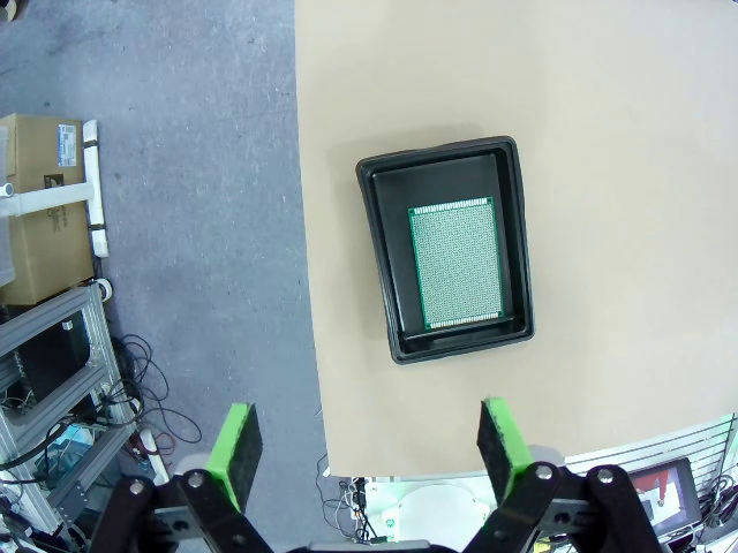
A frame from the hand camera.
What's the depth of the cardboard box at (50, 242) in this frame (centimetres)? Number only.
Answer: 106.0
Does the black ESD tray fit in 29 cm of space side to side?
Answer: yes
What would you say the width of the green board at (454, 235) is (centimetres)? Number only.
Answer: 8.0
